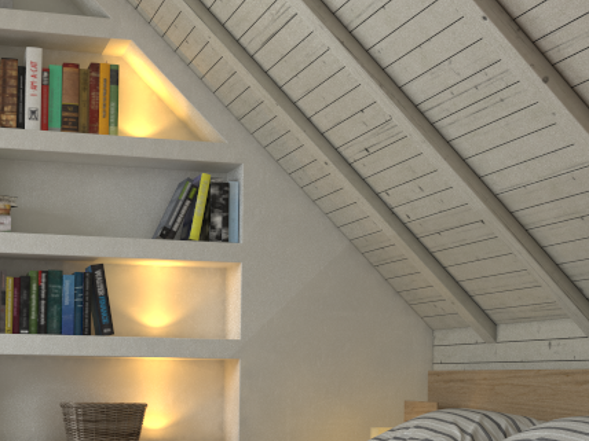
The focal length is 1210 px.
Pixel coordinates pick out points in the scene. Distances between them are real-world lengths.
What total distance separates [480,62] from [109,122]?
5.32ft

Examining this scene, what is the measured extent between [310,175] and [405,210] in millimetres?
462

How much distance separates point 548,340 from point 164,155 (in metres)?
1.39

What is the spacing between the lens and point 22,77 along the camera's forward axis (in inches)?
155

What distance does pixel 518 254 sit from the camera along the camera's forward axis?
3.18 meters

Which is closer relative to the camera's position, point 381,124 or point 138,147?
point 381,124

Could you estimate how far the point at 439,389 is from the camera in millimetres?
3866

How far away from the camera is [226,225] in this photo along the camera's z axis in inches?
160

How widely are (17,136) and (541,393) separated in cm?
182

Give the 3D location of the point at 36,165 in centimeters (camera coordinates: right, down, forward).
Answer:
(-87, -18, 406)

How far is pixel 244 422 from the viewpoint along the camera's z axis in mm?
3963

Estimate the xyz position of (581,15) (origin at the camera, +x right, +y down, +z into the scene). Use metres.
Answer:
(0.54, -0.38, 2.35)

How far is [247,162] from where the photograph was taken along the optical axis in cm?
408

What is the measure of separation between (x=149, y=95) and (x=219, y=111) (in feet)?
0.98

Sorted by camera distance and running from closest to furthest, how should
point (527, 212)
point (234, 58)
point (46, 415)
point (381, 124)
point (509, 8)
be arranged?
point (509, 8), point (527, 212), point (381, 124), point (234, 58), point (46, 415)

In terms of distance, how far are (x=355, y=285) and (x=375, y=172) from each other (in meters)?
0.67

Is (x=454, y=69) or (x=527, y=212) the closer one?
(x=454, y=69)

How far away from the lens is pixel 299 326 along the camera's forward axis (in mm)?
4062

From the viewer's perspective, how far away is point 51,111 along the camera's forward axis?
13.0 feet

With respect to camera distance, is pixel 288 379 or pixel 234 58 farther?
pixel 288 379

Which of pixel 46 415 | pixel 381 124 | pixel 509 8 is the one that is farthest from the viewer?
pixel 46 415

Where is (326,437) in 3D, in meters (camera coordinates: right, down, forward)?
(0.11, 0.73, 4.04)

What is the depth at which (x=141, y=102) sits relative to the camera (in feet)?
13.8
